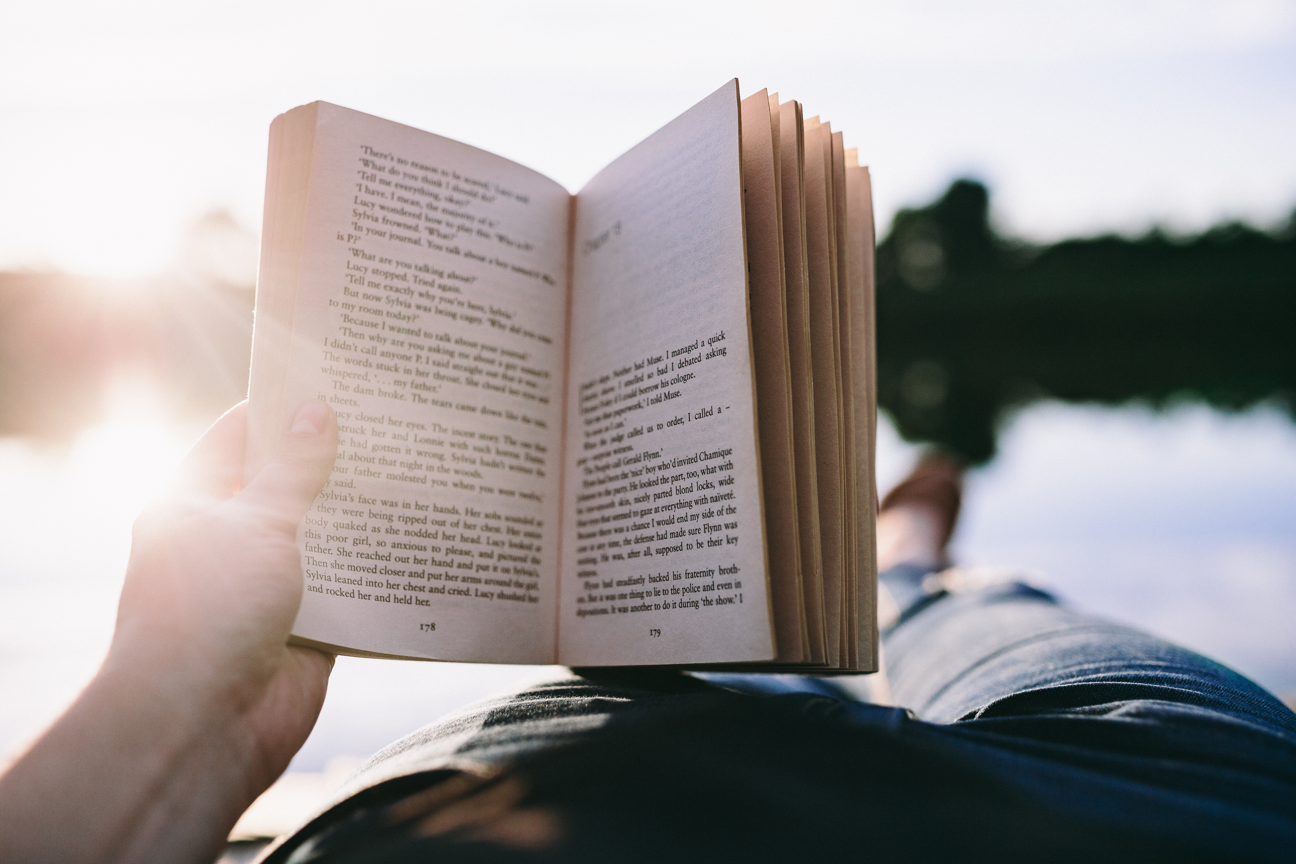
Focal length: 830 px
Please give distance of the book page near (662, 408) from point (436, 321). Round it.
Approx. 8 cm.
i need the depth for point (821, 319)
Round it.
Approx. 25 cm.
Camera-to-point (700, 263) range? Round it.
Approx. 26 cm.
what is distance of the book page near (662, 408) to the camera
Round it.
Approx. 26 cm.
